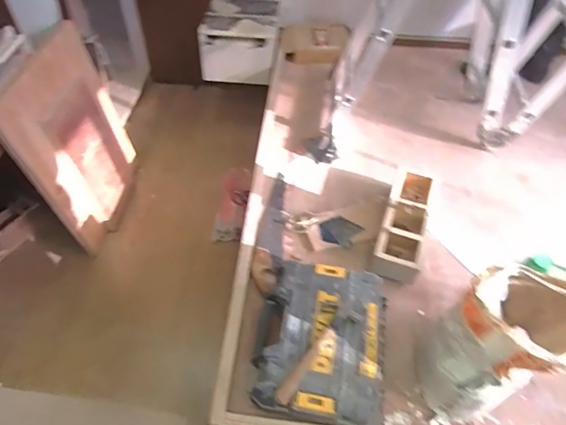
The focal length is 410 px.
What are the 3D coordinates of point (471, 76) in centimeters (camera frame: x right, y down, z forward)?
(80.3, -57.6, 188.3)

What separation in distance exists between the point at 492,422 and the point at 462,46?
177.3 centimetres

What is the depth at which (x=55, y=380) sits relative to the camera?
1389 millimetres

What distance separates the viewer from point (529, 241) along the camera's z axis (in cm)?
154.9

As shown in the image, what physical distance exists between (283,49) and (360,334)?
1.607m

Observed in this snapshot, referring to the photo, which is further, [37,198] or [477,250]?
[37,198]

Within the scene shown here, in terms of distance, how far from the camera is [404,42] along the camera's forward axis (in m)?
2.207

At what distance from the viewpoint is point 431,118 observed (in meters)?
1.965

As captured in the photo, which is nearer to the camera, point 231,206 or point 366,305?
point 366,305

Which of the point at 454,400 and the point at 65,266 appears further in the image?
the point at 65,266

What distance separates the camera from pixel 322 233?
1.424 m

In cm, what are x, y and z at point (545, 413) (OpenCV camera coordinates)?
(67.5, 52.1, 107.7)

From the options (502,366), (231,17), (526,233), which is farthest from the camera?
(231,17)

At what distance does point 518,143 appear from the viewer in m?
1.763

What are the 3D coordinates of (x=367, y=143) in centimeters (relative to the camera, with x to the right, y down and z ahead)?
(35.7, -29.2, 182.8)

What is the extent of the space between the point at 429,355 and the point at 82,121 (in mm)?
1514

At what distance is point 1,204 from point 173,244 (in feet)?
2.522

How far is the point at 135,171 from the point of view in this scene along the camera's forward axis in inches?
82.20

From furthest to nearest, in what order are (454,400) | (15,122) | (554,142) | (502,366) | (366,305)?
(554,142) → (15,122) → (366,305) → (454,400) → (502,366)

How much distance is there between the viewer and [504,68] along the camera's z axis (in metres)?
1.503

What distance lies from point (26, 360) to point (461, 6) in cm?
243.6

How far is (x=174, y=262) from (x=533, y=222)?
55.23 inches

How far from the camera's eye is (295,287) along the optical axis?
45.63 inches
